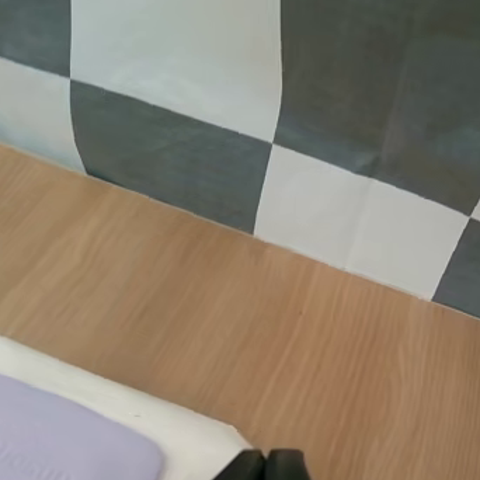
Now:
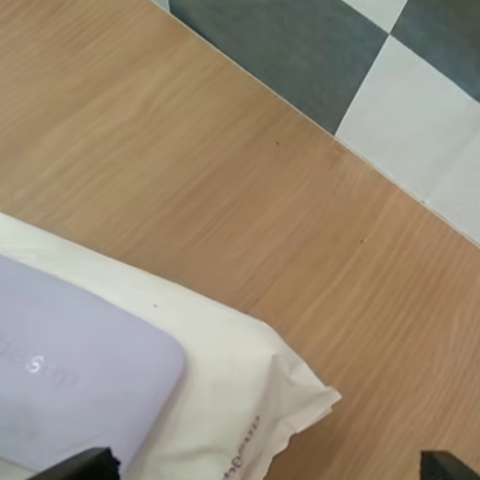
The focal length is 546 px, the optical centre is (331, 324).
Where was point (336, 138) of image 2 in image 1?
[255, 236]
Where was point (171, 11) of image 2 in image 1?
[89, 174]
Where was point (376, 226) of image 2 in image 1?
[309, 298]
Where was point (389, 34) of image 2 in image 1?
[272, 143]
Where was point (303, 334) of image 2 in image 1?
[271, 404]
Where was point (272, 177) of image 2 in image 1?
[209, 282]
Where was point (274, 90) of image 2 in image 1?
[192, 212]
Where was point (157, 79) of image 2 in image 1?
[91, 229]
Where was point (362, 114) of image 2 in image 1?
[271, 211]
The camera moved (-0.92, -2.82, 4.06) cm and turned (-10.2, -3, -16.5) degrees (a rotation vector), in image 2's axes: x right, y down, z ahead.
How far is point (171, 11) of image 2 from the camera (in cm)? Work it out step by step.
Same point in image 1: (89, 174)
Lens distortion: small
Corrected for the turn = (89, 174) rotated by (10.2, 3, 16.5) degrees = (174, 4)
Disparity in y = 4 - 11 = -7 px, too small to triangulate
Depth ≈ 38.7 cm
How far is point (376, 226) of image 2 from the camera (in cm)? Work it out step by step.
Same point in image 1: (309, 298)
Lens distortion: small
Corrected for the turn = (309, 298) rotated by (10.2, 3, 16.5) degrees = (360, 199)
Disparity in y = 199 - 226 = -27 px
Pixels from centre = 199 - 324 = -125 px
Depth = (focal length * move down - pixels from centre * move ahead) / disparity = (546 * (-2.82) - (-125) * 4.06) / (-27) = (-1539.72 - (-507.5)) / (-27) = -1032.22 / (-27) = 38.2 cm
